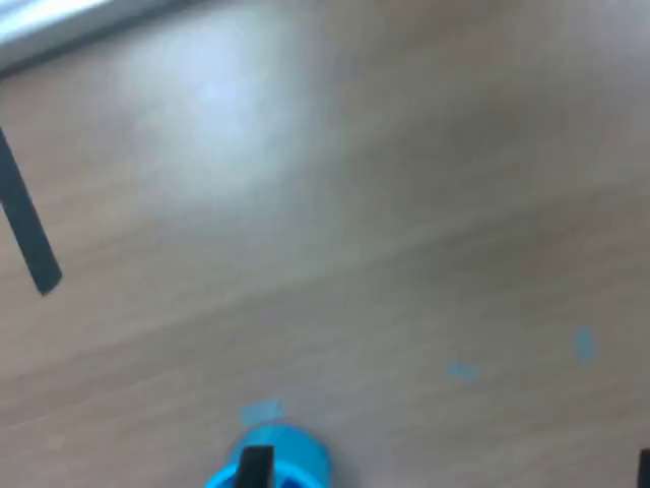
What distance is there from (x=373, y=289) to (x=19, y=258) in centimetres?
27.4

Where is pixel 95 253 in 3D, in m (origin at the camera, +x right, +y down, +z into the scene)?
(-0.175, 0.006, 0.480)

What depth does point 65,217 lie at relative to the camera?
0.47 m

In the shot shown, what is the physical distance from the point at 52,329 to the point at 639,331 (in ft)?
1.48

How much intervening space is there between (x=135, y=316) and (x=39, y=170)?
131 millimetres

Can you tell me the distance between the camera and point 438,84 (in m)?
0.44

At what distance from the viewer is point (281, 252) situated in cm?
47.1

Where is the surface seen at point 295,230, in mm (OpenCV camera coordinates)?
(-22, -12, 468)

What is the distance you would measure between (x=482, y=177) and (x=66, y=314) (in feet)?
1.10

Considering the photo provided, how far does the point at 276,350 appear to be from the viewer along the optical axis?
48.7cm

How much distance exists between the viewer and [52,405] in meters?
0.51

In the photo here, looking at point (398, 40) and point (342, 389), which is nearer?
point (398, 40)

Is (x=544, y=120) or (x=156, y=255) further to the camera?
(x=156, y=255)

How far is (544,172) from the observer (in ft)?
1.48

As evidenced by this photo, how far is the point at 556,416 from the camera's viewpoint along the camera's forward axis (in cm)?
48.5

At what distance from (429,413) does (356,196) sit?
0.18 m

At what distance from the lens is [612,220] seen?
454mm

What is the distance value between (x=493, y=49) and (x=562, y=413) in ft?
0.92

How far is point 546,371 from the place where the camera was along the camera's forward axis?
1.572 ft

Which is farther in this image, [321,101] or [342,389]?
[342,389]

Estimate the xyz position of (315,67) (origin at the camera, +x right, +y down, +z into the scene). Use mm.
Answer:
(-6, -127, 445)
